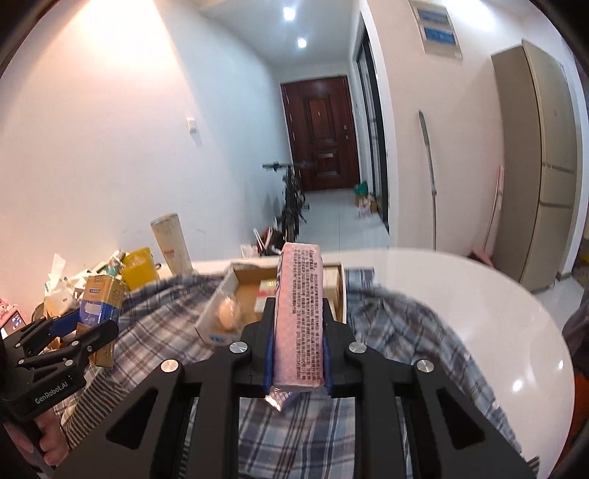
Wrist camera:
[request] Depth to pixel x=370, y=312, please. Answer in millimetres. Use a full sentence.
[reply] The z-distance from the camera to pixel x=370, y=312 is 353 mm.
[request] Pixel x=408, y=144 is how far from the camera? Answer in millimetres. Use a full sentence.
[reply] Along the camera's viewing axis, pixel x=408, y=144 is 1219 mm out.
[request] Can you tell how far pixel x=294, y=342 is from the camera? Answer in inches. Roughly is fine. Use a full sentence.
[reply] Relative to the camera, pixel x=294, y=342 sits at a depth of 3 in.
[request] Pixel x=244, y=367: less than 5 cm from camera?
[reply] No
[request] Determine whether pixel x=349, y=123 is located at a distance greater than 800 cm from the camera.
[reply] No
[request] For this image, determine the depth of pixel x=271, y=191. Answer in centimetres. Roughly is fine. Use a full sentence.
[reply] Measured from the camera, pixel x=271, y=191 is 278 cm away.
